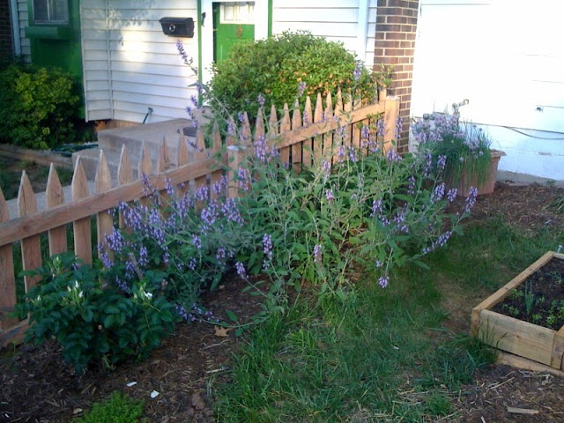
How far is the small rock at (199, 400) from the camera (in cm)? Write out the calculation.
Edges: (198, 392), (198, 409)
True size ≈ 8.3 cm
Size in pixels = 409 − 392 = 17 px
Focal length ≈ 640 px
Depth = focal length × true size / size in pixels = 640 × 8.3 / 17 = 312.5 cm
